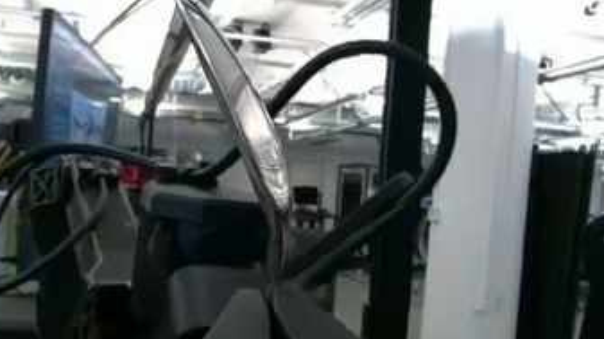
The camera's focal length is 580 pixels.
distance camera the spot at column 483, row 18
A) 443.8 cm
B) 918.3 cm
A
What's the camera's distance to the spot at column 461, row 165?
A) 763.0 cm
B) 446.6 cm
B
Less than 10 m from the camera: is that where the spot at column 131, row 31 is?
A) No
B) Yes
B
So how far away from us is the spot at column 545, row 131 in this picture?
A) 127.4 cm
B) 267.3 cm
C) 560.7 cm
C
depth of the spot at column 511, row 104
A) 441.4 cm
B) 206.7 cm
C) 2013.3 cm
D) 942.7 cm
A
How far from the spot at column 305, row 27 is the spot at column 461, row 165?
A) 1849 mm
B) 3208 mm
A
